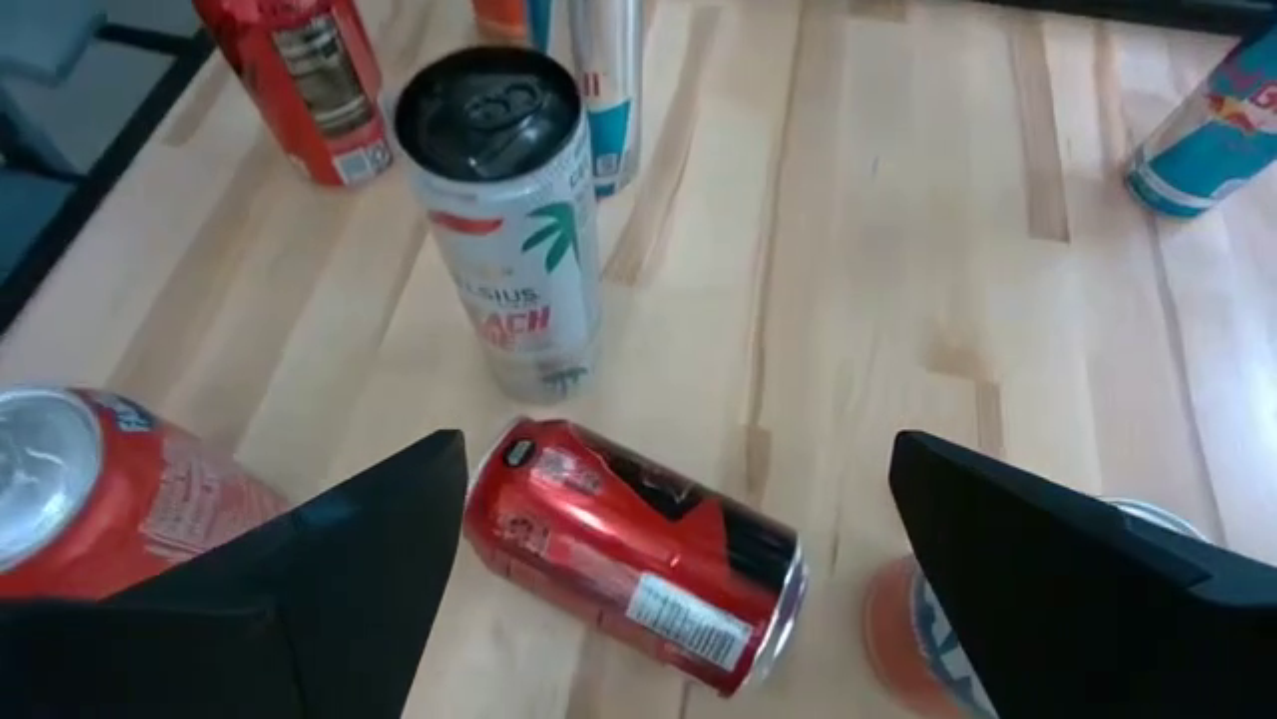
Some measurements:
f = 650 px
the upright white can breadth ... 5 cm.
